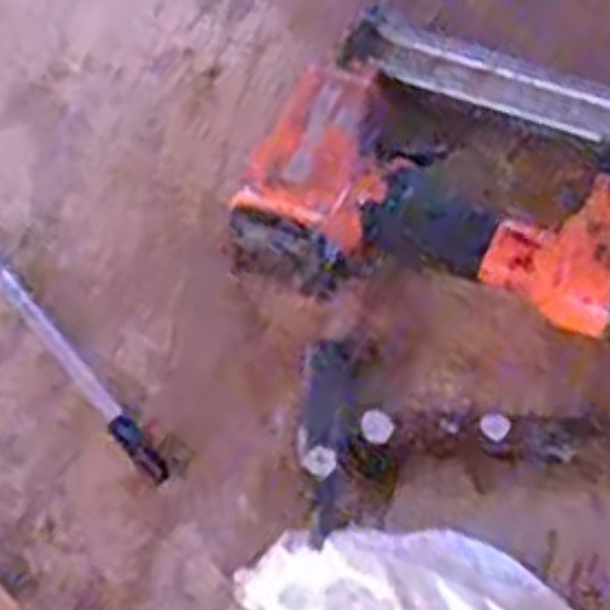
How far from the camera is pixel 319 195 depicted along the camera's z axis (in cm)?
63.7

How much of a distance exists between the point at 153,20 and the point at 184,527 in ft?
1.02

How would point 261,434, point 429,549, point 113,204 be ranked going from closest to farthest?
point 429,549, point 261,434, point 113,204

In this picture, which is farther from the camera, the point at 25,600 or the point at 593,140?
the point at 593,140

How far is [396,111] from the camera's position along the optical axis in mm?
665

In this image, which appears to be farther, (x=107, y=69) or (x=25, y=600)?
(x=107, y=69)

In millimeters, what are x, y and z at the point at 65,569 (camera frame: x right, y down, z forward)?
(-109, 121, 611)

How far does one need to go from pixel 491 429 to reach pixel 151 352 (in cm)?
17.2

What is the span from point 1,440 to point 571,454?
27.5 cm

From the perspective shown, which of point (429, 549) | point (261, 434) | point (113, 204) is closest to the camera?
point (429, 549)

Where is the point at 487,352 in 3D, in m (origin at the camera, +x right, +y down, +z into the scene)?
(0.088, 0.023, 0.625)

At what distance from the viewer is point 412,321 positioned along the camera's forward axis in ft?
2.05

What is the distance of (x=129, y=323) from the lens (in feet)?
2.17

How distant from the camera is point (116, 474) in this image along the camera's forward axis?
635 mm

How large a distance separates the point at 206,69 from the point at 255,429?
0.23 m

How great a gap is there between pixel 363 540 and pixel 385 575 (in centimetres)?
2.1

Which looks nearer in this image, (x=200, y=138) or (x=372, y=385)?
(x=372, y=385)

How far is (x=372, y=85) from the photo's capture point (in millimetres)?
666

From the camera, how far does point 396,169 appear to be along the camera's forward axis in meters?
0.65

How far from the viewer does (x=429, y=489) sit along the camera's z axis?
1.982 feet

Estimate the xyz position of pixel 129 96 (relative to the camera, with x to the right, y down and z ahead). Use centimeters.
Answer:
(-9.9, -11.8, 74.7)

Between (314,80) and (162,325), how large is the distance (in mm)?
146

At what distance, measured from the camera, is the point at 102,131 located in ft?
2.43
